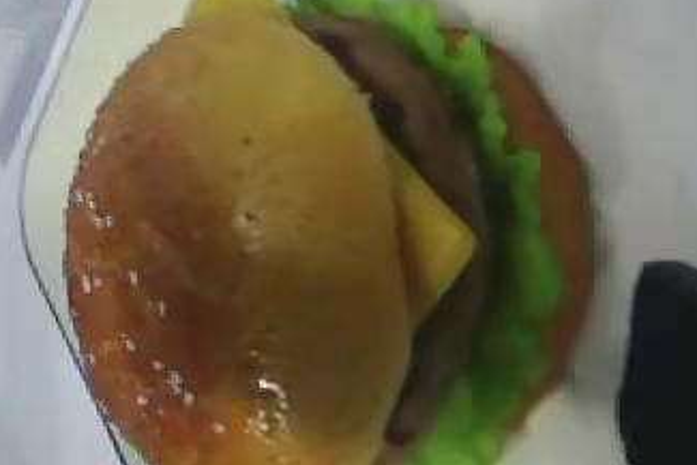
left or right to line up w/ the meat patty? Reply in plain English.
=> Relative to the end effector, the meat patty falls on the right.
